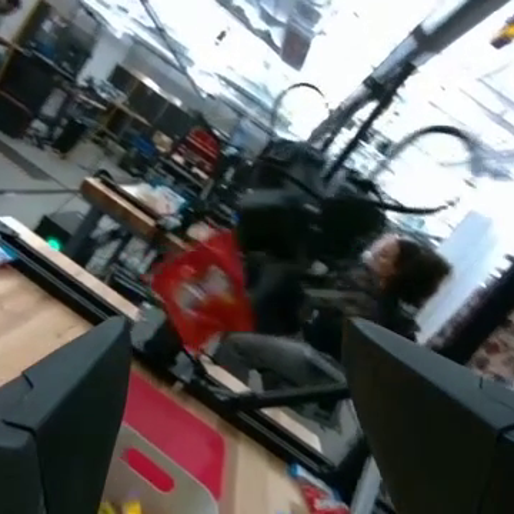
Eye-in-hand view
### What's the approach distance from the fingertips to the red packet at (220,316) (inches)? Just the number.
8.3

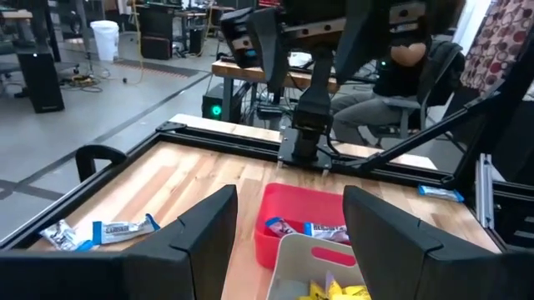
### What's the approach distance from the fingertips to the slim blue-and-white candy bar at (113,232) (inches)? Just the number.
9.0

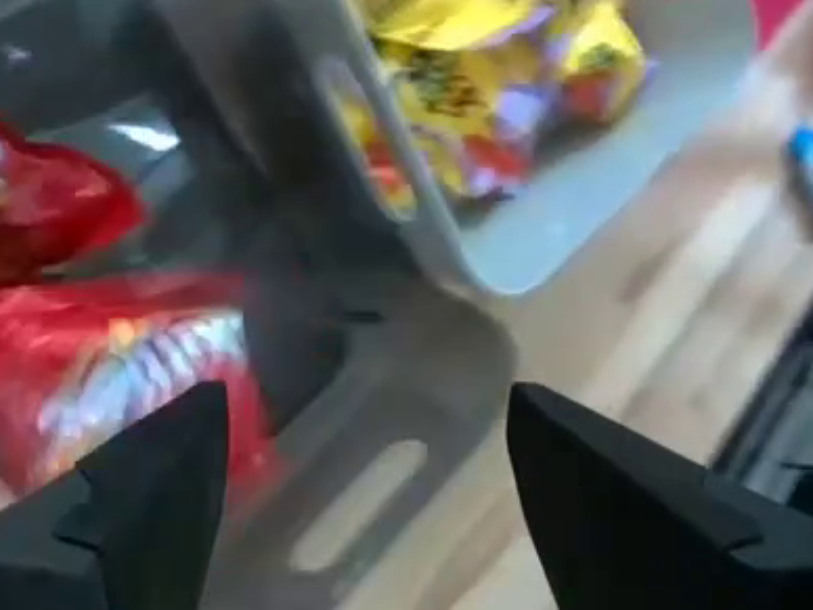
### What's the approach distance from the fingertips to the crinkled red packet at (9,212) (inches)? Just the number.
3.1

